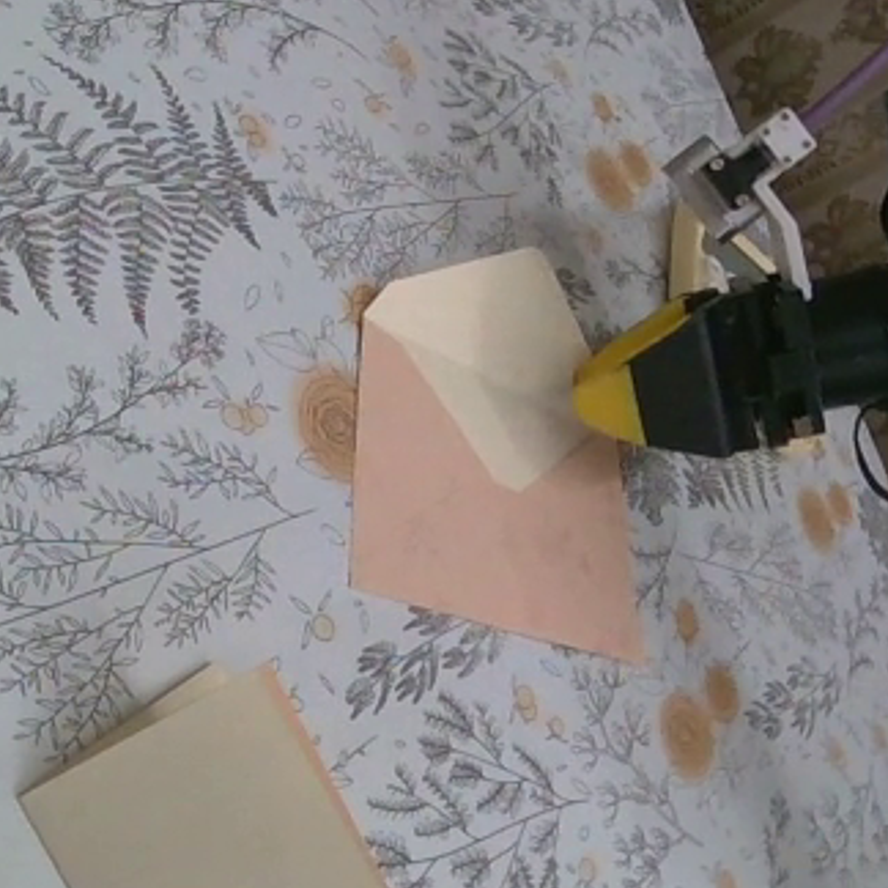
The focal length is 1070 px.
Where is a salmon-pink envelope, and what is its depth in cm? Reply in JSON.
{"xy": [489, 500], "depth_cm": 44.2}
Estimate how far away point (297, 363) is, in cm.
39.3
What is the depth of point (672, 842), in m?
0.451
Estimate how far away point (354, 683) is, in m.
0.362
